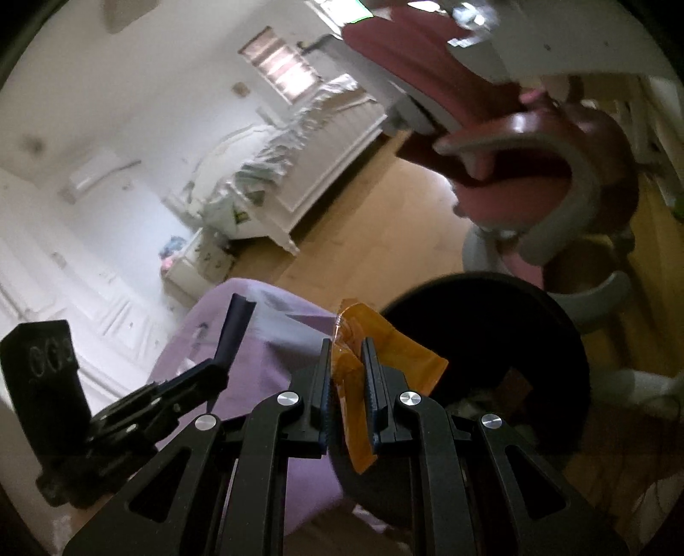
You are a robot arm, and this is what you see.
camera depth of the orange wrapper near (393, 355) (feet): 0.4
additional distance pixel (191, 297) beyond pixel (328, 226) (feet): 2.9
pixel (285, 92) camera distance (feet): 10.8
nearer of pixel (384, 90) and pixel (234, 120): pixel (384, 90)
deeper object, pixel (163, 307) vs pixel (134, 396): pixel (163, 307)
